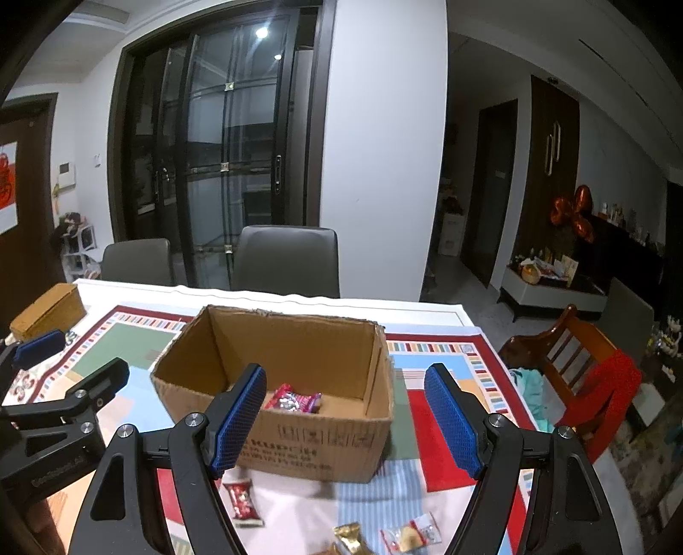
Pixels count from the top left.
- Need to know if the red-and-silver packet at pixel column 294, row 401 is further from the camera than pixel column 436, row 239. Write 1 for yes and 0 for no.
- 0
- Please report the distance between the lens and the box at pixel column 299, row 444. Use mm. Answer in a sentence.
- In camera coordinates, the box at pixel column 299, row 444 has a depth of 208 mm.
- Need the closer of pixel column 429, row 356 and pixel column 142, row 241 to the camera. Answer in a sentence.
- Pixel column 429, row 356 and pixel column 142, row 241 differ in depth, and the closer of them is pixel column 429, row 356.
